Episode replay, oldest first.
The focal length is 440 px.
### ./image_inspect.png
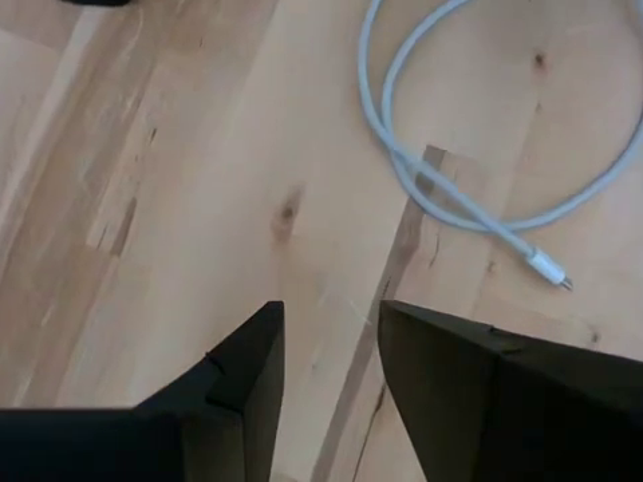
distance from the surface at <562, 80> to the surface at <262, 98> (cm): 14.6
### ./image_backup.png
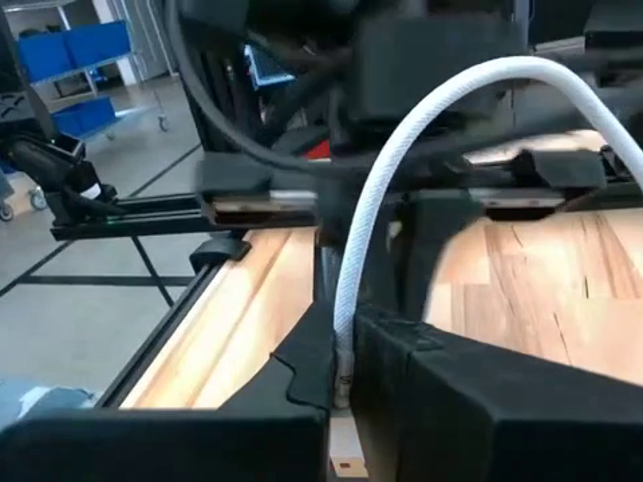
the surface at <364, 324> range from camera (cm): 9.1
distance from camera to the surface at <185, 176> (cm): 287.3
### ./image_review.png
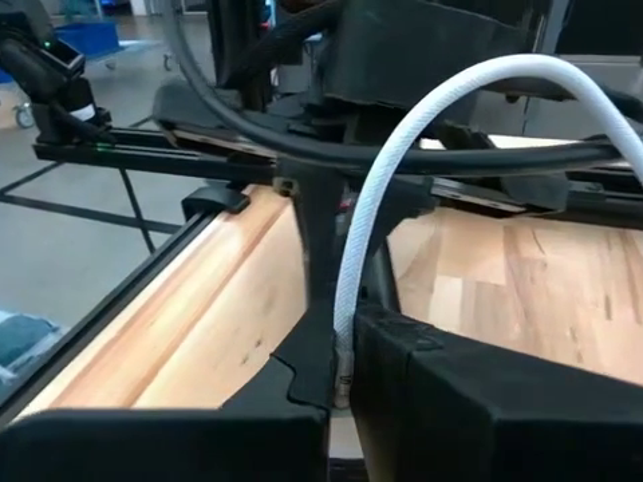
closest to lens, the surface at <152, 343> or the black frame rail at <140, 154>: surface at <152, 343>
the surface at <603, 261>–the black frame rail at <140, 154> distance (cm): 42.7
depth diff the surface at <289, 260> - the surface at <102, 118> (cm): -18.8
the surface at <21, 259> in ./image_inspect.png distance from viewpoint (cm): 18.8
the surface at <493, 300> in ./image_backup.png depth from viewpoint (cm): 29.7
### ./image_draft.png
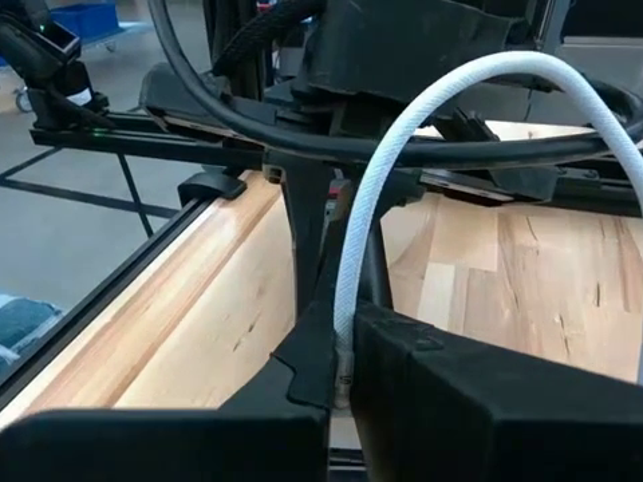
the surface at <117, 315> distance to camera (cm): 26.2
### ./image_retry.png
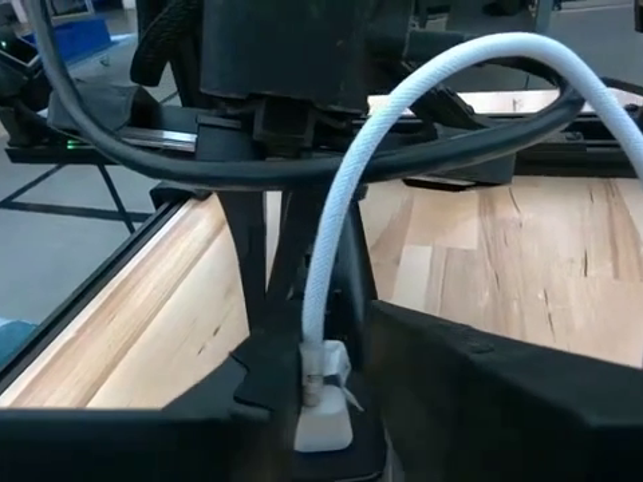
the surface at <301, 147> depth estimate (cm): 15.4
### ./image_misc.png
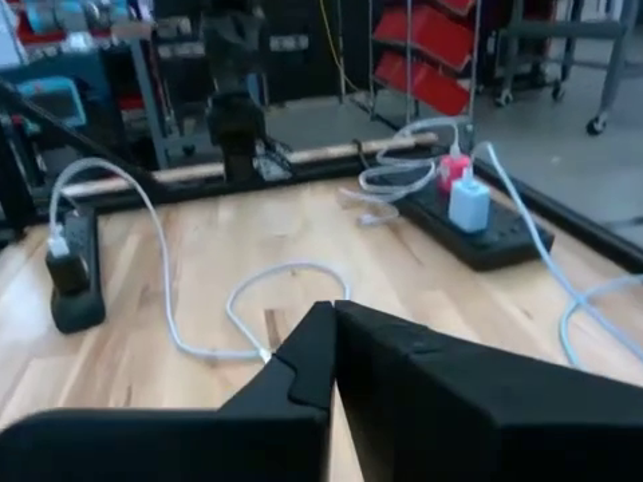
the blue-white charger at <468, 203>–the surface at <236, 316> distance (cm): 27.1
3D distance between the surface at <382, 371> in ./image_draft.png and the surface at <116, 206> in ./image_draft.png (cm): 193.0
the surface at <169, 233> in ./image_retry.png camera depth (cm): 27.1
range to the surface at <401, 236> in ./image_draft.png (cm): 32.8
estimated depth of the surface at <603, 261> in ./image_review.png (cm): 30.9
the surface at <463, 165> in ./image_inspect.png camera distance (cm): 21.1
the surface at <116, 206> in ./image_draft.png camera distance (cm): 178.2
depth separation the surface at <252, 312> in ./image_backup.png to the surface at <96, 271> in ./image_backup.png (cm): 169.4
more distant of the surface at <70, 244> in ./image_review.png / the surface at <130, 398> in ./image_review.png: surface at <70, 244> in ./image_review.png
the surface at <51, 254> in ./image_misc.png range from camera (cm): 40.8
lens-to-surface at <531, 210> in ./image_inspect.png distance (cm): 21.2
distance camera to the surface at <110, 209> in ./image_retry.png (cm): 165.1
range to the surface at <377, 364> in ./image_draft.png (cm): 7.9
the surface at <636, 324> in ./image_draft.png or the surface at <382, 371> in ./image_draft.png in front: surface at <382, 371> in ./image_draft.png
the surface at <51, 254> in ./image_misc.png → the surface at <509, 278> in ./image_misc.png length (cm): 45.9
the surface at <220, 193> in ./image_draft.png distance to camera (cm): 38.0
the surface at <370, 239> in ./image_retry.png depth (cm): 24.9
